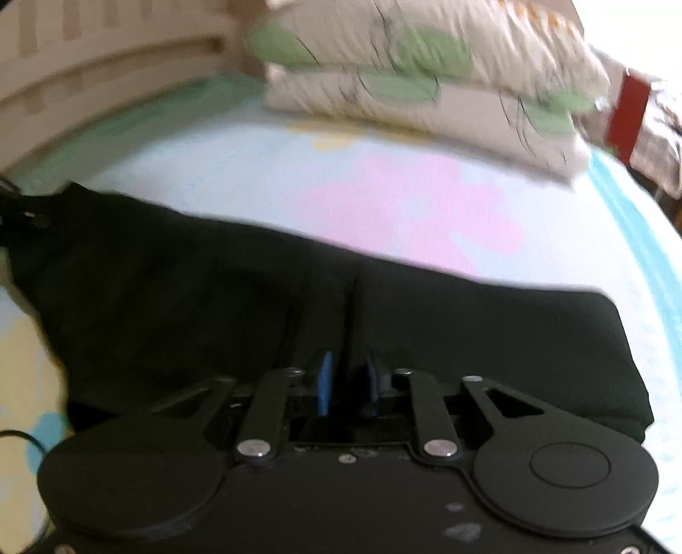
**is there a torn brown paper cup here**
No.

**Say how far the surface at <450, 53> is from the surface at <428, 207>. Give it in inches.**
11.7

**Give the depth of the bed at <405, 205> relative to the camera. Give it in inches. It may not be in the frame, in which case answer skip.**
12.5

